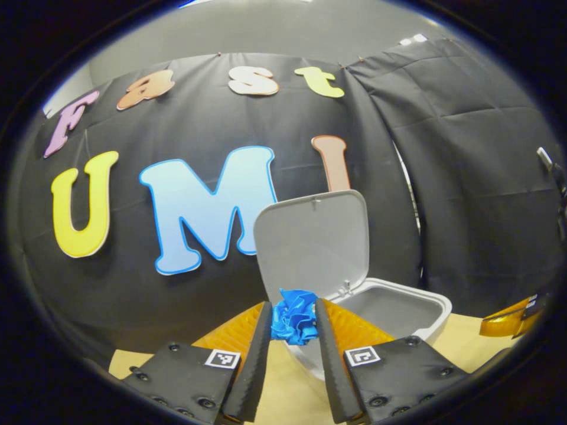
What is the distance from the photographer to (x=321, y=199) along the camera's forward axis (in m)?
0.29

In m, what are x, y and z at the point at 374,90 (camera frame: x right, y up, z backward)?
(0.529, 0.838, -0.803)

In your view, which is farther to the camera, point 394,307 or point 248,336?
point 394,307

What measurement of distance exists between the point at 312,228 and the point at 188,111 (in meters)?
0.62

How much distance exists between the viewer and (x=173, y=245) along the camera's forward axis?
0.43 metres

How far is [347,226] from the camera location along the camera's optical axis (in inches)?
12.03

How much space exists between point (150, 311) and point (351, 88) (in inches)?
57.39

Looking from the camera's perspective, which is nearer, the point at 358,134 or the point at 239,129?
the point at 239,129

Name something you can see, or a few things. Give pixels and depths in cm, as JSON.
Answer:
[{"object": "grey garbage bin", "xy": [420, 307], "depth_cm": 20.2}, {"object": "blue crumpled paper", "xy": [295, 316], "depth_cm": 11.3}]

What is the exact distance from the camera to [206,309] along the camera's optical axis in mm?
446

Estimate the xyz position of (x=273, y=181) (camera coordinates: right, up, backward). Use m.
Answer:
(-0.033, 0.111, -0.588)

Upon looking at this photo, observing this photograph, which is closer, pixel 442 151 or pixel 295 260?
pixel 295 260

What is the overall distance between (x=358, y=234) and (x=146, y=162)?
605 millimetres

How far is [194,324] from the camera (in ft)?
1.40

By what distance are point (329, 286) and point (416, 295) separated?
6.03 inches

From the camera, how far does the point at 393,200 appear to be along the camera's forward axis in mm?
761

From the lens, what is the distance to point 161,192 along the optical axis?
44.1 centimetres

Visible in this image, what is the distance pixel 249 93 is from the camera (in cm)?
60.9
